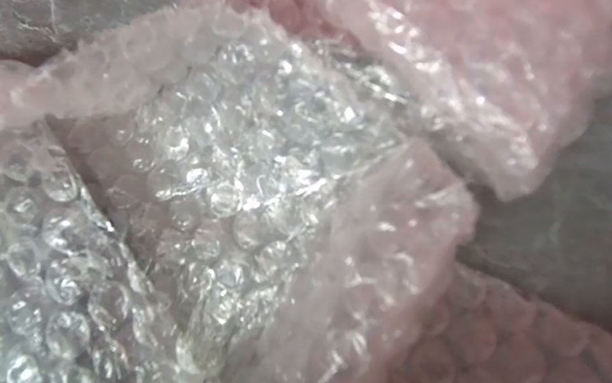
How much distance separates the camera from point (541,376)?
104 millimeters

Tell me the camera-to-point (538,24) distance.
82 millimeters

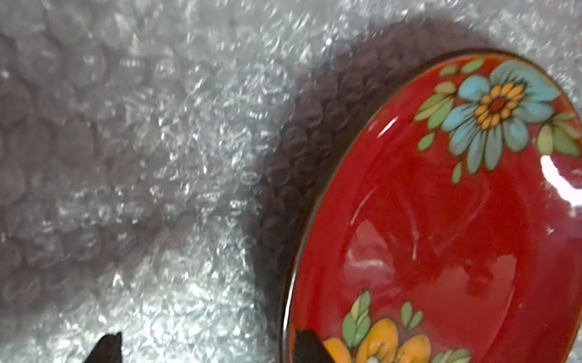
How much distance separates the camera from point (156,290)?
123 millimeters

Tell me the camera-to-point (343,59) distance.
143 millimeters

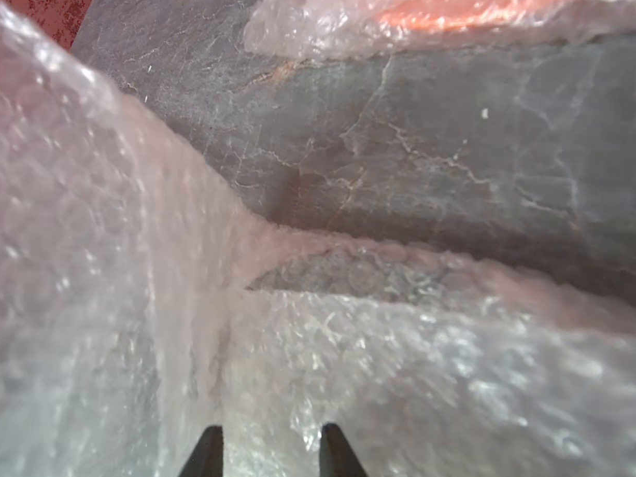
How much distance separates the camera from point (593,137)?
119 millimeters

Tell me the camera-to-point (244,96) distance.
206 millimeters

